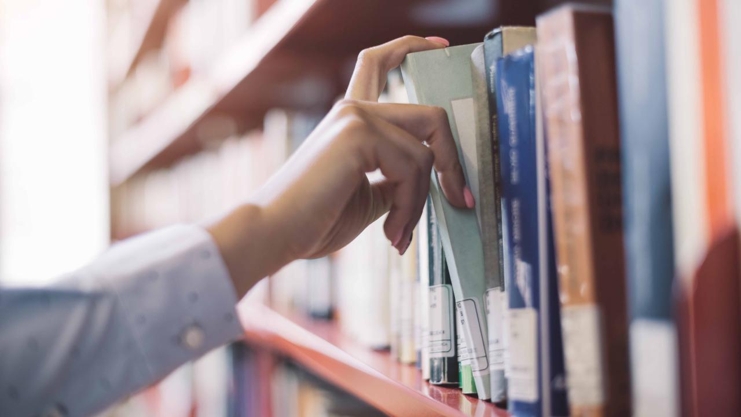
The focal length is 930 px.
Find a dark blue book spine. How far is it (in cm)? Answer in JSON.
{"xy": [519, 226], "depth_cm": 56.1}
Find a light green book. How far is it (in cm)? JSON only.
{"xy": [455, 222], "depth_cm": 64.3}
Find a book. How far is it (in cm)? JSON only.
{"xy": [586, 203], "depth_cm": 51.3}
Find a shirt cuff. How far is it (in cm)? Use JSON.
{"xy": [173, 295], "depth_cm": 62.2}
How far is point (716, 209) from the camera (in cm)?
45.8
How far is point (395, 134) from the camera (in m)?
0.627
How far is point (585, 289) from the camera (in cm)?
51.3
